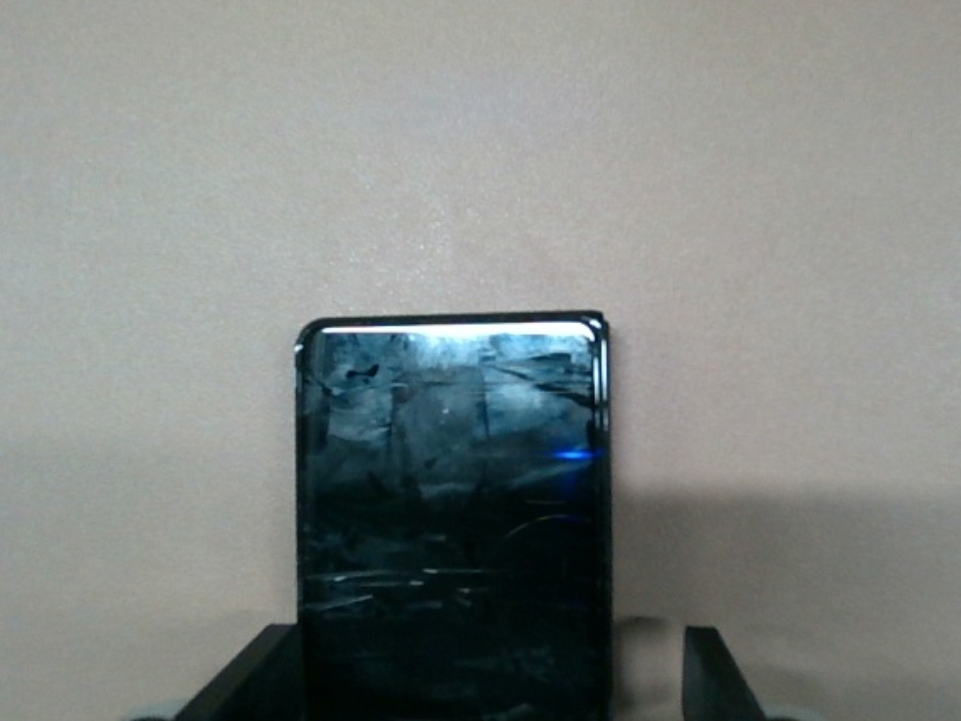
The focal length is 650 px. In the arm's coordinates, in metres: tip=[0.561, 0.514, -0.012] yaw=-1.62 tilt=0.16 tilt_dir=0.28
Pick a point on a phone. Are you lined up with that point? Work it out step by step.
Phone: pixel (457, 547)
Spot straight below the gripper: (499, 642)
Gap right in the image ≈ -0.006 m
Gap up in the image ≈ 0.028 m
Image right, in the arm's axes = (cos(yaw), sin(yaw)) = (cos(-1.62), sin(-1.62)) = (-0.049, -0.999)
Image up, in the arm's axes = (-sin(yaw), cos(yaw)) = (0.999, -0.049)
Move = gap right × image right + gap up × image up = -0.006 × (-0.049, -0.999) + 0.028 × (0.999, -0.049) = (0.028, 0.005) m
Goal = tip + move = (0.561, 0.514) + (0.028, 0.005) = (0.589, 0.519) m
Length of the move = √(0.028² + 0.005²) = 0.028 m
Lined up (within 0.02 m)? 0.028 ≥ 0.02, so no
